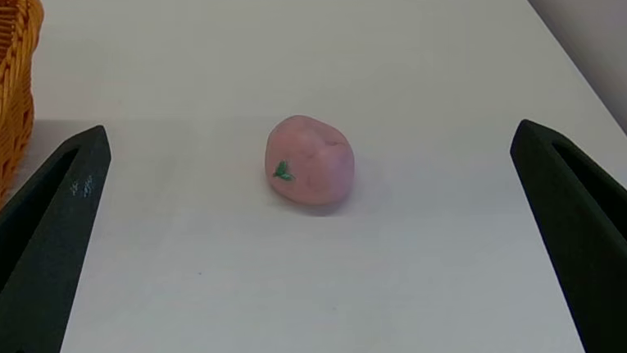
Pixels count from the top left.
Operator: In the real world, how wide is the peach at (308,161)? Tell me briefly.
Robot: I'd estimate 5.6 centimetres.
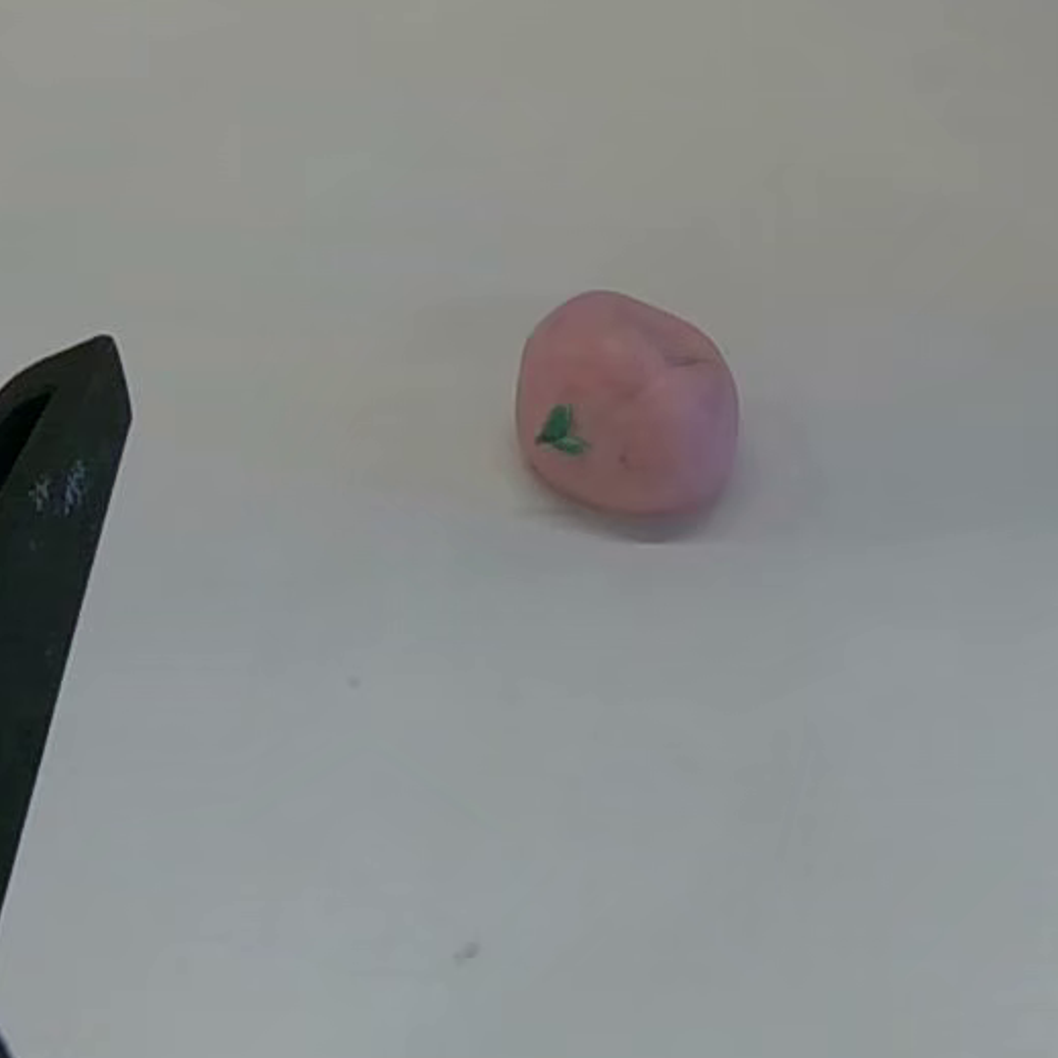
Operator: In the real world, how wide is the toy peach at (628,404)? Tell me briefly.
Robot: I'd estimate 5.8 centimetres.
